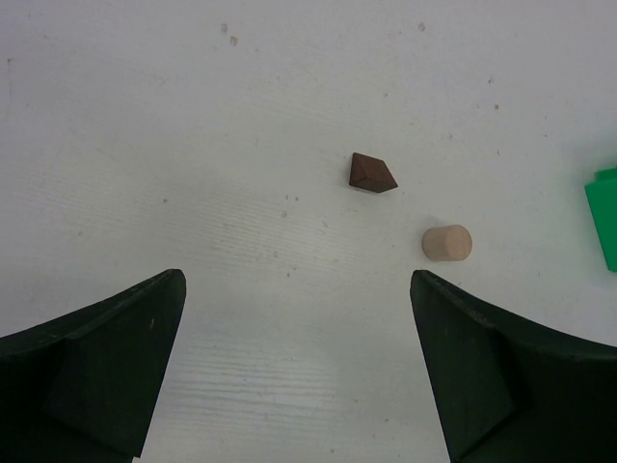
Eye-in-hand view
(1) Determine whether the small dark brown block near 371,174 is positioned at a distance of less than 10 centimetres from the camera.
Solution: No
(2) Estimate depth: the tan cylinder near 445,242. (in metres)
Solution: Around 0.302 metres.
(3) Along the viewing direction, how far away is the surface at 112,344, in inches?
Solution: It's about 3.9 inches away.
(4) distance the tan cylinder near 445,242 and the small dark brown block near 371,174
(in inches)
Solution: It's about 3.2 inches.
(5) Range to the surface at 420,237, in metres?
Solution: I'd estimate 0.327 metres.
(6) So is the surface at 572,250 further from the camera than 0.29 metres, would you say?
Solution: Yes
